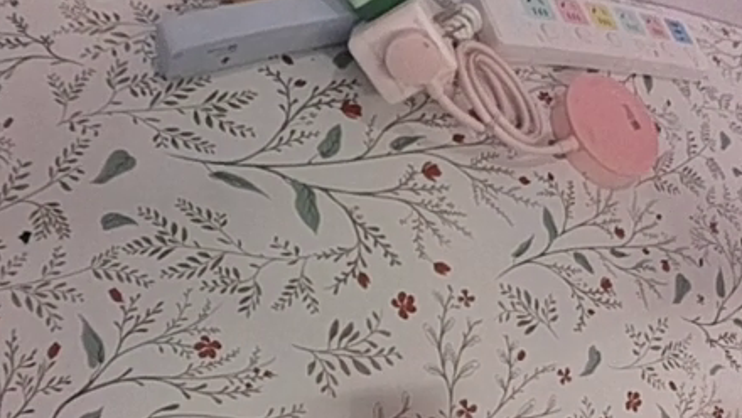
1. Which side of the round pink socket, left or right as the camera sees it, would you poke so that it slides closer to the white plug block seen at (400, 48)?
right
2. If the image is turned a quarter turn clockwise, does the white plug block seen at (400, 48) end up lower or higher than the round pink socket?
higher
